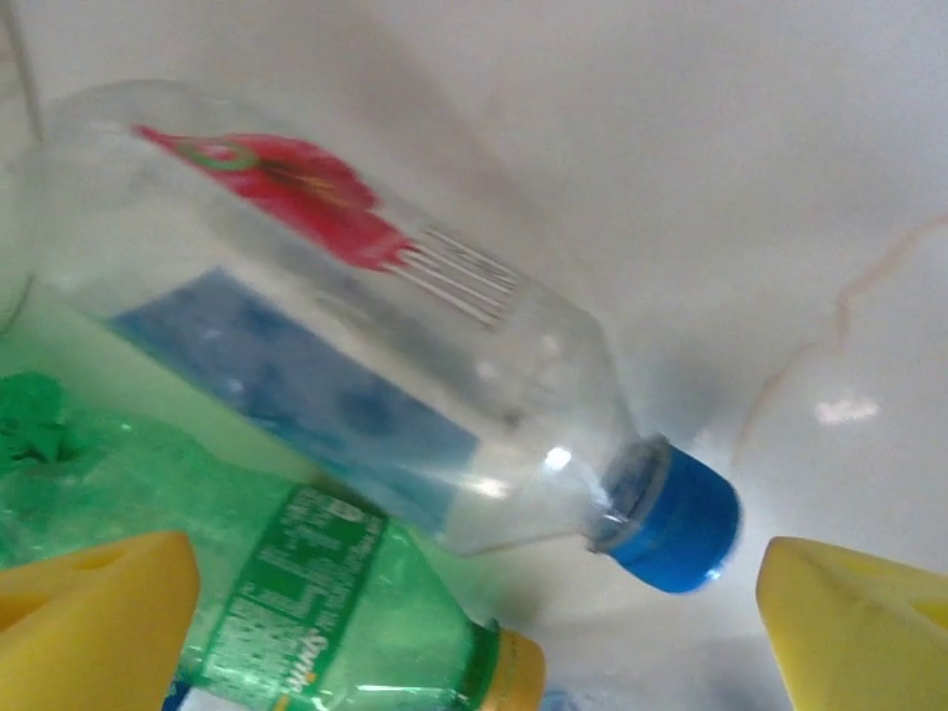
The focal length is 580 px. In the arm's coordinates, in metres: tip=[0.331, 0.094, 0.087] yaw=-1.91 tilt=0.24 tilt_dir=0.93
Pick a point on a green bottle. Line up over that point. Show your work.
Green bottle: pixel (298, 593)
Where the gripper would land: (539, 379)
Offset right in the picture ≈ -0.055 m
Offset up in the picture ≈ -0.048 m
Picture right, in the arm's axes = (cos(yaw), sin(yaw)) = (cos(-1.91), sin(-1.91)) = (-0.333, -0.943)
Picture up, in the arm's axes = (-sin(yaw), cos(yaw)) = (0.943, -0.333)
Move = offset right × picture right + offset up × picture up = -0.055 × (-0.333, -0.943) + (-0.048) × (0.943, -0.333) = (-0.027, 0.068) m
New position = tip + move = (0.331, 0.094) + (-0.027, 0.068) = (0.304, 0.162) m
Length of the move = √((-0.027)² + 0.068²) = 0.073 m
Lined up before moving (within 0.02 m)? 0.073 ≥ 0.02, so no
